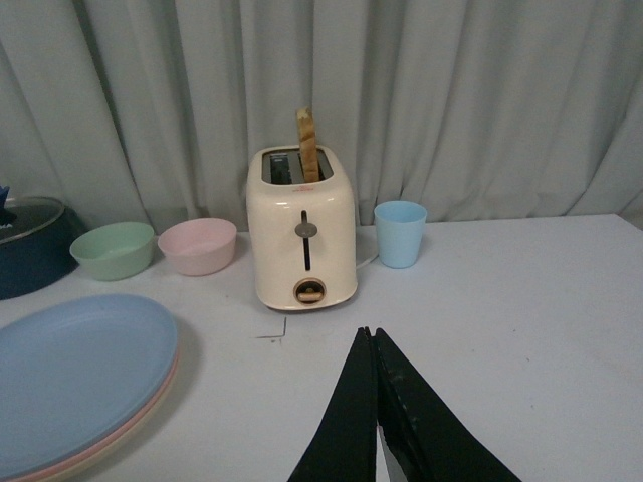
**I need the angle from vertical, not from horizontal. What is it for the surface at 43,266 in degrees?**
4

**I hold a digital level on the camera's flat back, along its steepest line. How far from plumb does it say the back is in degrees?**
29

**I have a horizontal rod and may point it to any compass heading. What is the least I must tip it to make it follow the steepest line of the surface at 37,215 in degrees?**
1

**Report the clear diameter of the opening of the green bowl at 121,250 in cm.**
11.2

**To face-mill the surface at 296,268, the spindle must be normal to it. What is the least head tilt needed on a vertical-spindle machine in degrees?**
88

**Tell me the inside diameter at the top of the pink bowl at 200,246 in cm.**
11.4

